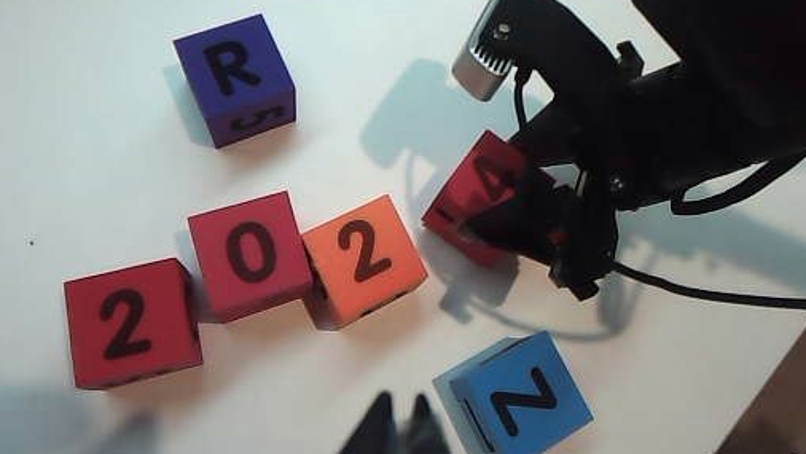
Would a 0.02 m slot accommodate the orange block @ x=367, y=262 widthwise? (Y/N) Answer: N
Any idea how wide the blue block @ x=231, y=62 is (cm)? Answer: Approx. 5.0 cm
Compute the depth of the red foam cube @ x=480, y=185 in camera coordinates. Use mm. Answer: Approx. 399 mm
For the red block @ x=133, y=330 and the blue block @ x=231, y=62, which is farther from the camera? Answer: The blue block
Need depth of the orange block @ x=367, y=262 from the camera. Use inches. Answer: Approx. 14.9 in
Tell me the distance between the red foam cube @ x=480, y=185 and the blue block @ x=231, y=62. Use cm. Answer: Approx. 15.3 cm
